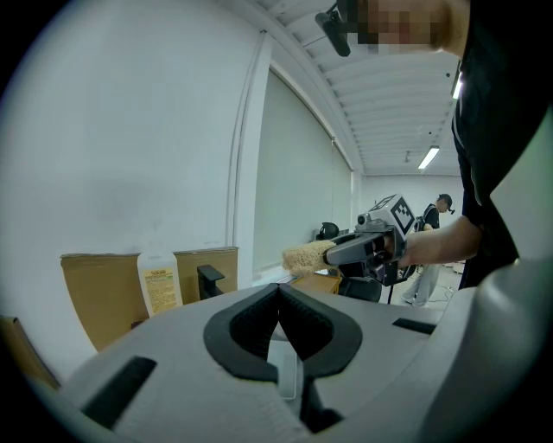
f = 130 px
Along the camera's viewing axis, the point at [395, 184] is 312.5 centimeters out.
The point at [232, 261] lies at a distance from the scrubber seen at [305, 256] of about 39.3 centimeters.
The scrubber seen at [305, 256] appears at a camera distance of 18.8 centimeters.
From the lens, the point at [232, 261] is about 49.3 centimeters away.
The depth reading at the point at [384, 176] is 336.1 centimeters.
